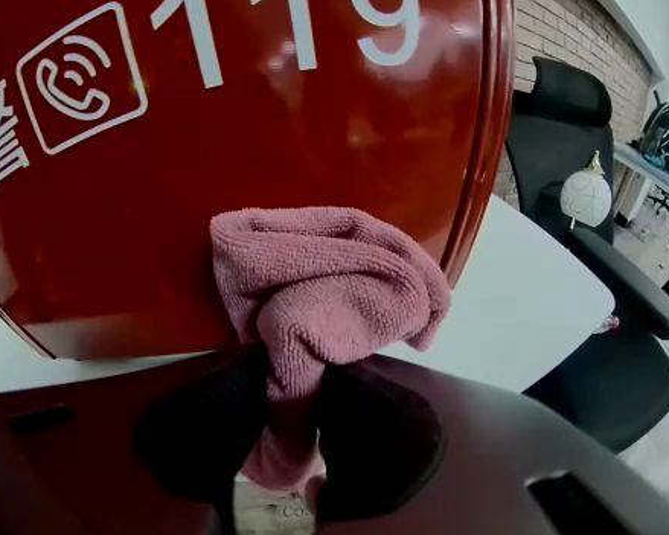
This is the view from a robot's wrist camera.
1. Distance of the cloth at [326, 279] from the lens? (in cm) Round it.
9 cm.
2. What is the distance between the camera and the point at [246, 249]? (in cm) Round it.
It's about 8 cm away.
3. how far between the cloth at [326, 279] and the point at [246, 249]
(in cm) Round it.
About 3 cm, straight-line.
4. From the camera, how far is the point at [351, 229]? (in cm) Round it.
Estimated at 10 cm.
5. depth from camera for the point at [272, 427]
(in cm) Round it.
Roughly 10 cm.
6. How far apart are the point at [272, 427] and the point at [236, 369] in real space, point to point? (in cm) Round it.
Roughly 5 cm in a straight line.
